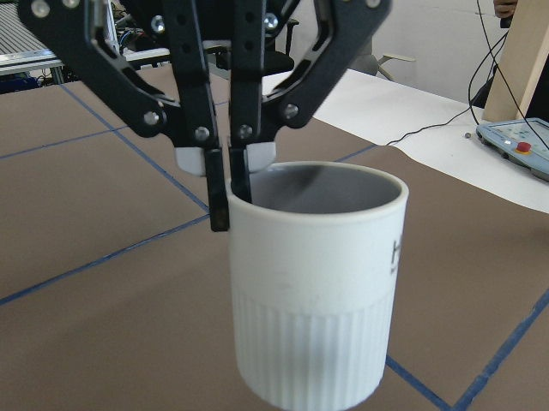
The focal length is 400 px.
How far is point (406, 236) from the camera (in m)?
0.571
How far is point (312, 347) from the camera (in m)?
0.161
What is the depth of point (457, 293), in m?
0.481
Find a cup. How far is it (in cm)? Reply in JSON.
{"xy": [315, 243], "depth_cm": 14.6}
